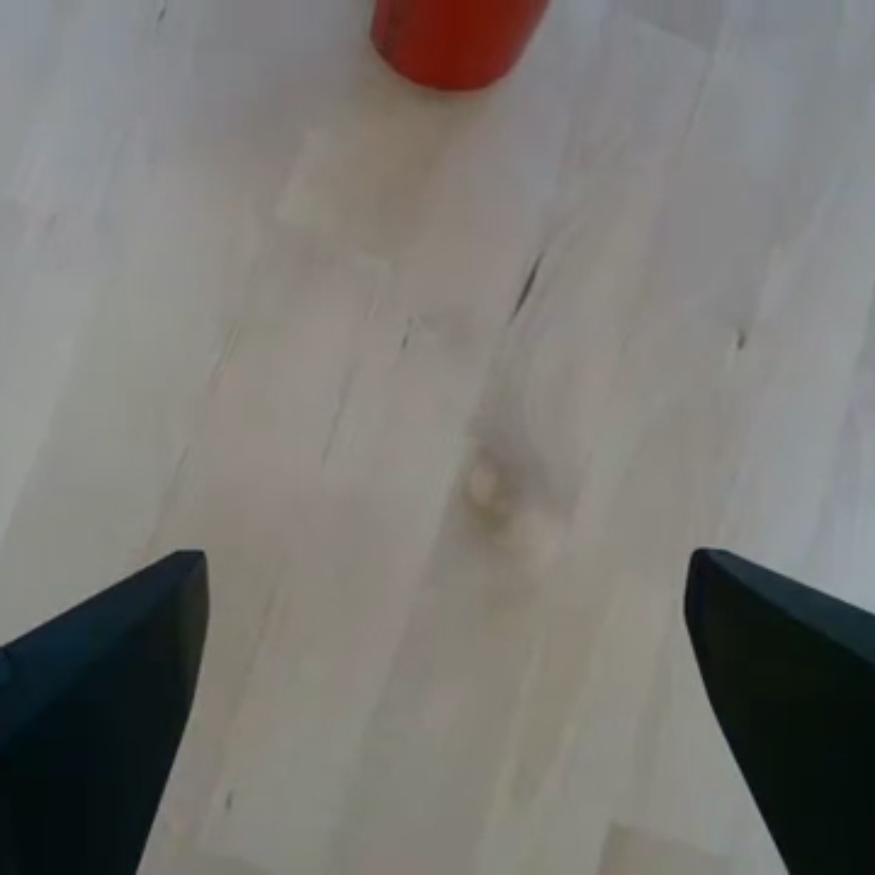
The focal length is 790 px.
<question>In a straight line, how far is the red can from the fingertips?</question>
<answer>roughly 23.0 cm</answer>
